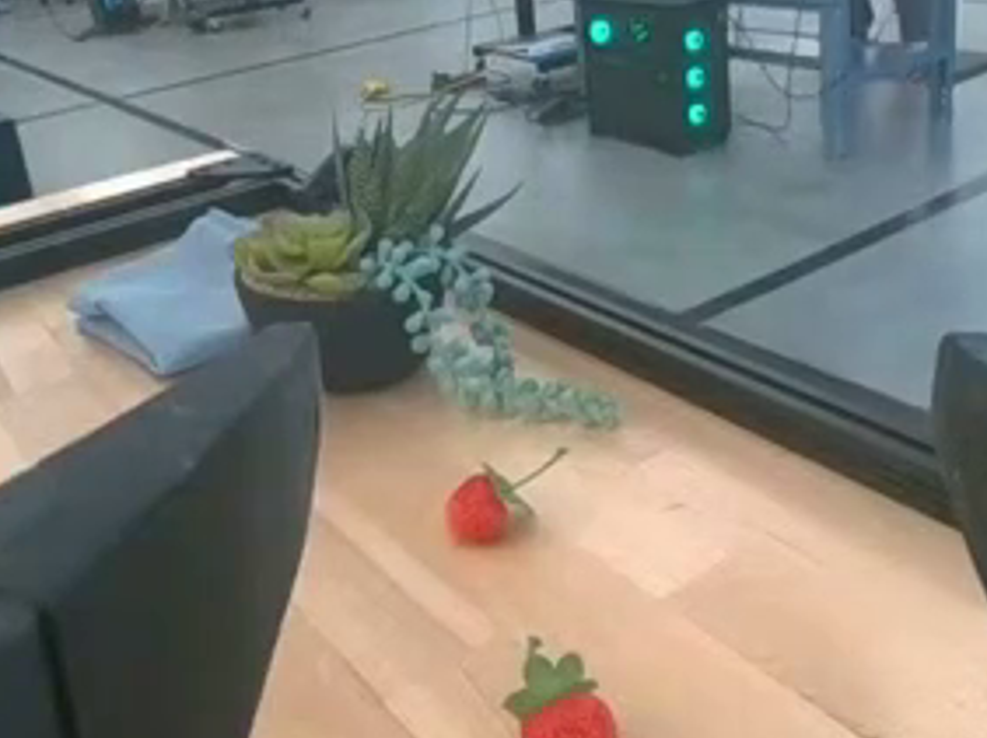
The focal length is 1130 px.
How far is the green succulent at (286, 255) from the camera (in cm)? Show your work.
Real span ≈ 6.3 cm
Opposite edges: (236, 255), (365, 255)
Span in the image = 365 − 236 = 129 px
Distance = focal length × real span ÷ span in the image = 1130 × 6.3 ÷ 129 = 55.2 cm
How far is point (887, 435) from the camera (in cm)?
44.4
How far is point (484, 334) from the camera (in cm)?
53.8
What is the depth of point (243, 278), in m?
0.527
